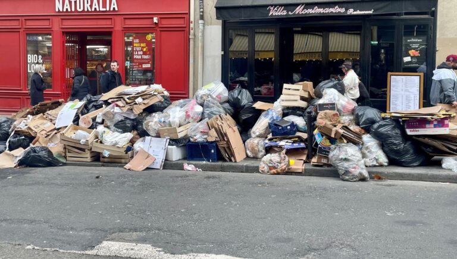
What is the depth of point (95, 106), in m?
10.77
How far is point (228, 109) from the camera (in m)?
10.29
